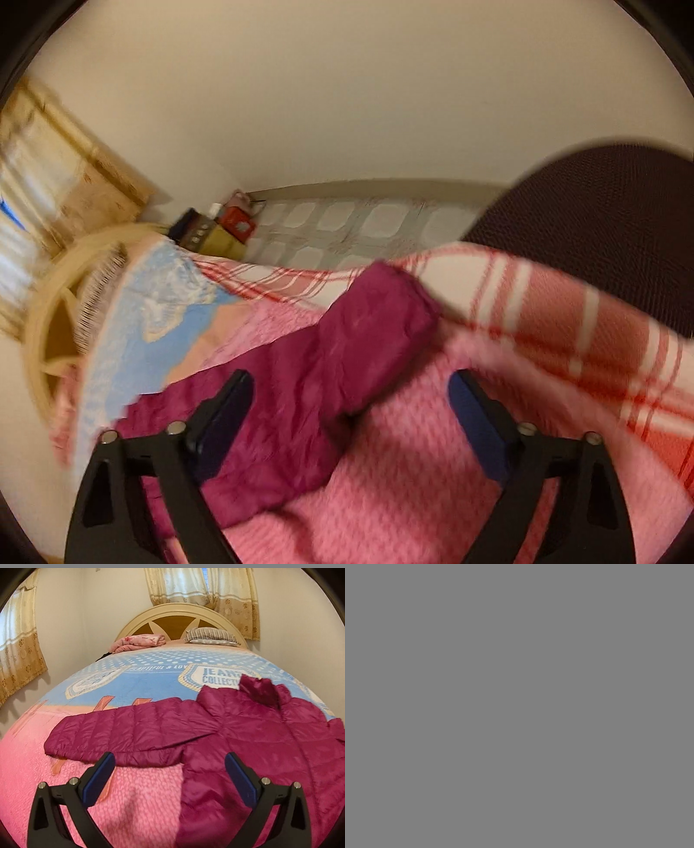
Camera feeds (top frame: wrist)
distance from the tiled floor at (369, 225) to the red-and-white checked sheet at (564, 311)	105.2 centimetres
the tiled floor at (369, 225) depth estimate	110.4 centimetres
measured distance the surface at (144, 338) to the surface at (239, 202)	140.5 centimetres
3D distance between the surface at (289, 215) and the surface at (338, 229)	44.9 centimetres
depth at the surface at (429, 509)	9.5 centimetres
